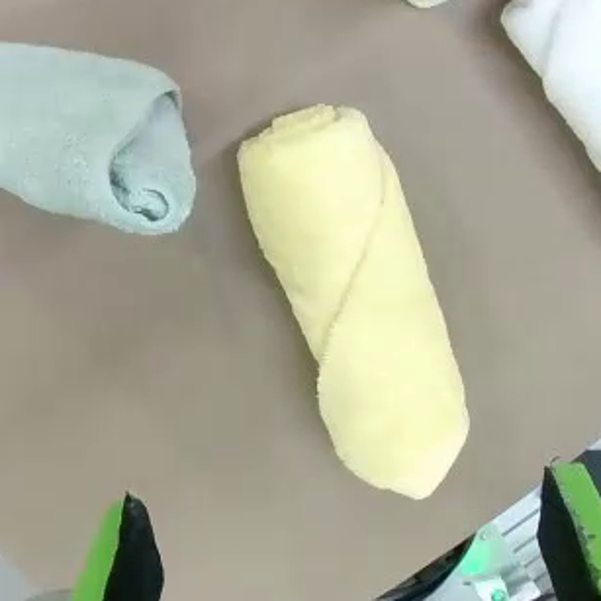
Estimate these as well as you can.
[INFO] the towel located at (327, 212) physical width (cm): 8.0
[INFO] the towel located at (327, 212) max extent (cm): 23.7
